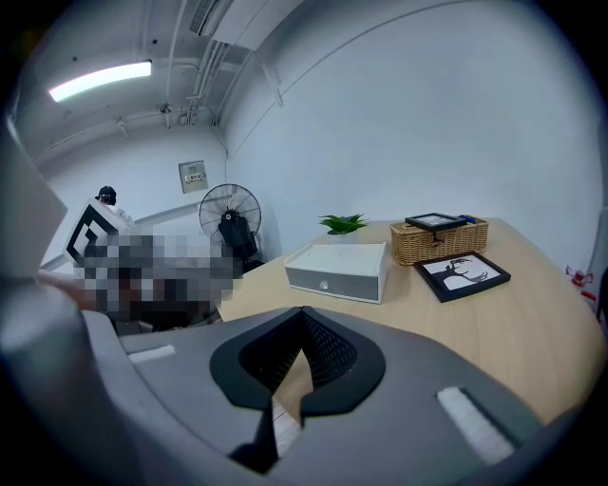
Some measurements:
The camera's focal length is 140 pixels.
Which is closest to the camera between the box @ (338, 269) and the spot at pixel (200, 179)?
The box @ (338, 269).

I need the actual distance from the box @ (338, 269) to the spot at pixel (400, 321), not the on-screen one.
15.7cm.

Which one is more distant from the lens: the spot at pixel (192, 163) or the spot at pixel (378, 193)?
The spot at pixel (192, 163).

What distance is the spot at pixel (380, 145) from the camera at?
74.6cm.

